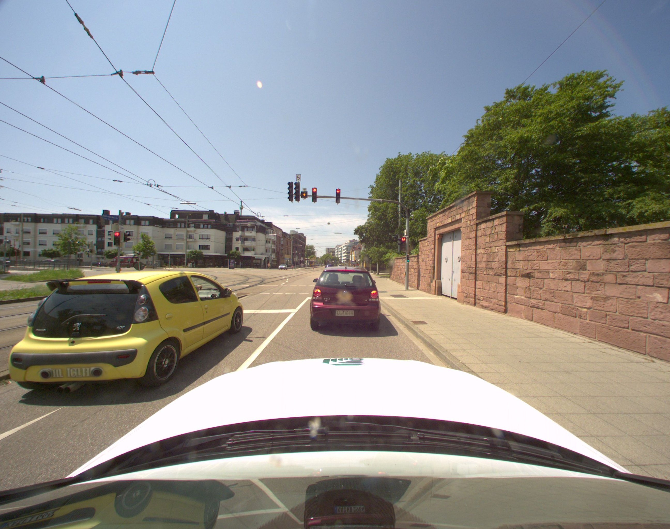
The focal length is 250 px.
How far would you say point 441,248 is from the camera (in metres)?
12.0

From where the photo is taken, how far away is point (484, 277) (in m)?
7.95

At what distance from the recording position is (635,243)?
12.8 feet

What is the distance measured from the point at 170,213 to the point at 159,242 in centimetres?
896

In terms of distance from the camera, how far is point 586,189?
41.1 ft

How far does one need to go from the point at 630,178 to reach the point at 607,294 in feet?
47.1

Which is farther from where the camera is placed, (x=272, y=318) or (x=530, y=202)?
(x=530, y=202)

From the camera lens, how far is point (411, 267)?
16.4m

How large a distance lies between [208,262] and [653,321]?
77.3 metres

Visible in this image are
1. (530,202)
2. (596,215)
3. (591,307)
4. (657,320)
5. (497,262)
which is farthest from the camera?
(530,202)

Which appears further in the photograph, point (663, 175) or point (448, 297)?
point (663, 175)

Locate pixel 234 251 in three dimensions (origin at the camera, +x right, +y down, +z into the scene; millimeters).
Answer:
(-27923, -2981, 66703)

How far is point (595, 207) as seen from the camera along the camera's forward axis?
11.3m

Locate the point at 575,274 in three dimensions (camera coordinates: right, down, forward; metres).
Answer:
(4.62, 0.22, 4.92)

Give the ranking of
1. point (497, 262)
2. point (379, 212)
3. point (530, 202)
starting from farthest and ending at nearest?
point (379, 212) → point (530, 202) → point (497, 262)

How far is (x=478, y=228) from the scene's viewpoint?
839 cm

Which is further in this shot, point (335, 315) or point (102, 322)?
point (335, 315)

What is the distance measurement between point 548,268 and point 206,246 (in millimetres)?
77320

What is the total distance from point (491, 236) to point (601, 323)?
369 cm

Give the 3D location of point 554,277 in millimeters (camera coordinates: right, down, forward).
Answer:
(4634, 309, 5410)

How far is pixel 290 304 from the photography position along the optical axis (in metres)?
9.20

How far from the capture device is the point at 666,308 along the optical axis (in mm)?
3549

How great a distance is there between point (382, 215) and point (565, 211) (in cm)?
1520
